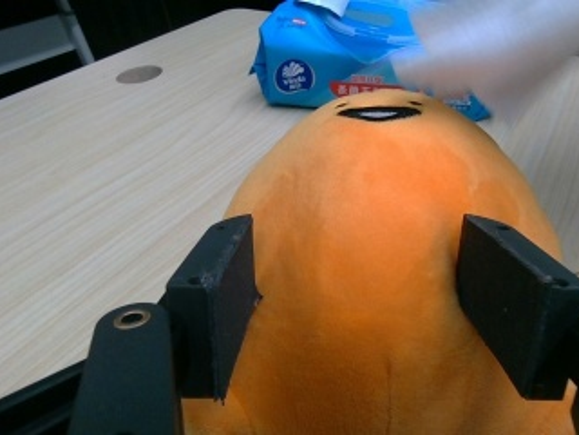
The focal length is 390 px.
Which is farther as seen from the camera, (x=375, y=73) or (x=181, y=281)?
(x=375, y=73)

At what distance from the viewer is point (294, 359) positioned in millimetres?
91

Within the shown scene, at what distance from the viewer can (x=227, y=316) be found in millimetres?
74

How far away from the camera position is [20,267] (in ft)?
0.800

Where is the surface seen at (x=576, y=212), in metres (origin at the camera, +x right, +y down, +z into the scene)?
(0.177, -0.003, 0.227)

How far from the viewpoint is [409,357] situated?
0.086 meters

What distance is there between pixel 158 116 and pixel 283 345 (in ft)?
1.069

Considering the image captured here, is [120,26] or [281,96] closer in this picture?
[281,96]

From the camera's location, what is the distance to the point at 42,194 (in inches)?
11.67

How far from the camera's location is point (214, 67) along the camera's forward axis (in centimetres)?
44.8

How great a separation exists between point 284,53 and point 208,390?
0.993 feet

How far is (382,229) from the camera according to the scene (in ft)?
0.301

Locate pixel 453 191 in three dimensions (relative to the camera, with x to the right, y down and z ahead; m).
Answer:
(0.043, -0.007, 0.099)

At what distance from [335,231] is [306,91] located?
26.8 centimetres

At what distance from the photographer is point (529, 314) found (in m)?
0.067

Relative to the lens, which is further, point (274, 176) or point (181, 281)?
point (274, 176)

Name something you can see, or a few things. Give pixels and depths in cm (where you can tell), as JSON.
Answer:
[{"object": "orange plush toy", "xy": [391, 272], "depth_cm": 9.0}, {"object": "white wipe", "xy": [518, 42]}]

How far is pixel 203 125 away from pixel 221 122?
0.052ft
